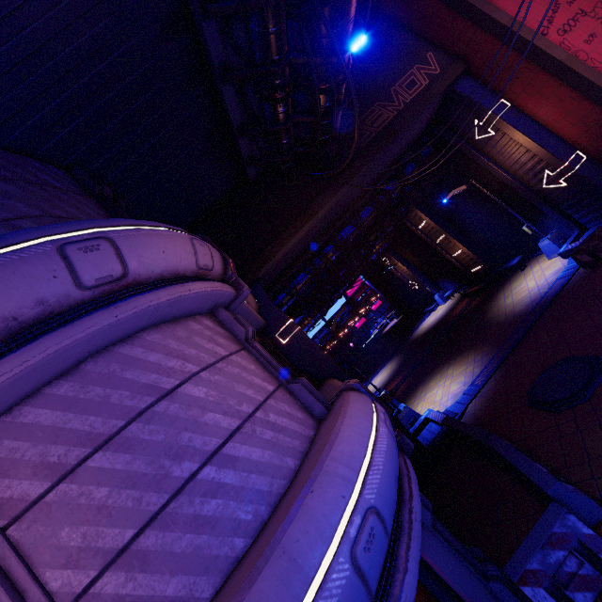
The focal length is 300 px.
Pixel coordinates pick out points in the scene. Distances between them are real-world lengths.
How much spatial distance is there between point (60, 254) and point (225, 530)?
3.74 m

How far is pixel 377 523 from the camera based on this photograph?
3.29 m

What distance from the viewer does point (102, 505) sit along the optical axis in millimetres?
3223

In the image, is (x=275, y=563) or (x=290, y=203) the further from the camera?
(x=290, y=203)

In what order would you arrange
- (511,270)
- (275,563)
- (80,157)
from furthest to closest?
1. (511,270)
2. (80,157)
3. (275,563)

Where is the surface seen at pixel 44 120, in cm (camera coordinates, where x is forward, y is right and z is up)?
(603, -514, 361)

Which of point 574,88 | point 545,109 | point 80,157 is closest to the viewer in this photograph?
point 80,157

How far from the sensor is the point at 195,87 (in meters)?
8.02

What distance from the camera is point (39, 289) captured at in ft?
11.1

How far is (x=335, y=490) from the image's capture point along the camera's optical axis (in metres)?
3.36

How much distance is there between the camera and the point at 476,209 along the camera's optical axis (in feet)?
61.9

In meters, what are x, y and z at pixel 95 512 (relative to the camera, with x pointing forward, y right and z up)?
(3.19, -2.18, -2.24)

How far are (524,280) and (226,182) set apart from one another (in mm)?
16208

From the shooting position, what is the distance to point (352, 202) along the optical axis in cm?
1494

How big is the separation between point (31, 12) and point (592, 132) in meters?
17.6

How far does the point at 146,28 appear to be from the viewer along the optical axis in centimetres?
624

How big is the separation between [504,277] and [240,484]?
70.4 ft

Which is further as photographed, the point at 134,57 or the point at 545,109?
the point at 545,109

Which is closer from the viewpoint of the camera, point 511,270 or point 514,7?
point 514,7

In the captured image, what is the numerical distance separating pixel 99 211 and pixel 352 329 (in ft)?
189

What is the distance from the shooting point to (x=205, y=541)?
131 inches

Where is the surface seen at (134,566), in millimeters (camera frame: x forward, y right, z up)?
(3074, -1696, -2714)

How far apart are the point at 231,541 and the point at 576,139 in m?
17.9
